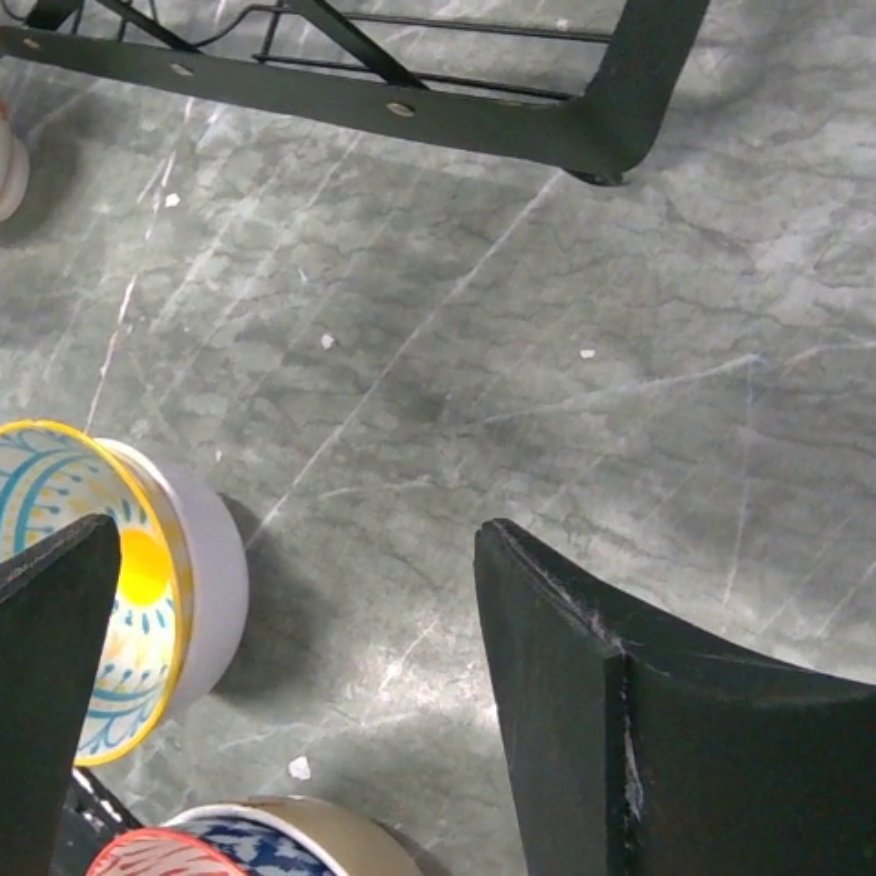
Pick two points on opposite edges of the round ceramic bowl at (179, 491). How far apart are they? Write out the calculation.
Physical size ≈ 8.6 cm
Edge pixels: (163, 460), (218, 680)
Size in pixels = √((218 - 163)² + (680 - 460)²) = 227 px
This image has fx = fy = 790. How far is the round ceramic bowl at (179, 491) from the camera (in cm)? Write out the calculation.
Distance = focal length × physical size / size in pixels = 790 × 8.6 / 227 = 29.9 cm
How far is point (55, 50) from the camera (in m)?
0.33
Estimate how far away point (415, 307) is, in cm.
27.9
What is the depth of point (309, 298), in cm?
30.6
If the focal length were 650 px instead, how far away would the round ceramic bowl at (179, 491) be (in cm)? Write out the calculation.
Distance = focal length × physical size / size in pixels = 650 × 8.6 / 227 = 24.6 cm
